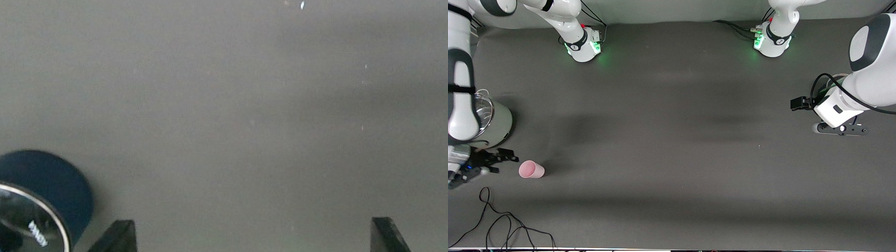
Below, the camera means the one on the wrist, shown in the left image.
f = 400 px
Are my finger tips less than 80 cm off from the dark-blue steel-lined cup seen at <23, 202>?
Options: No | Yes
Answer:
Yes
